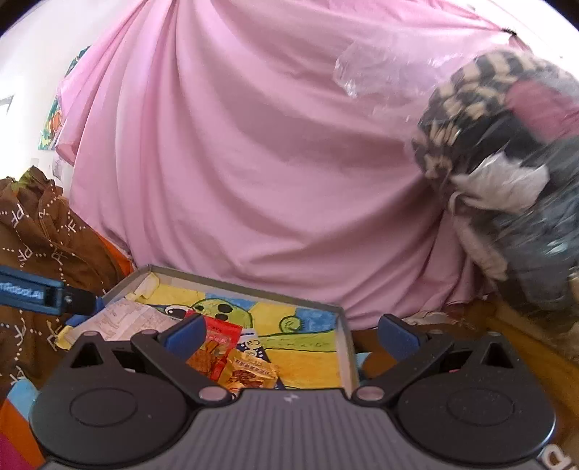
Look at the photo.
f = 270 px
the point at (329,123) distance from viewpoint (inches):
17
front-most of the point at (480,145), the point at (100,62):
point at (480,145)
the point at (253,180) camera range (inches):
18
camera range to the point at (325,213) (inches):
17
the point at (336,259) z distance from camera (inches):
18
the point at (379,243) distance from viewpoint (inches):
18
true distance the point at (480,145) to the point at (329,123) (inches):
11
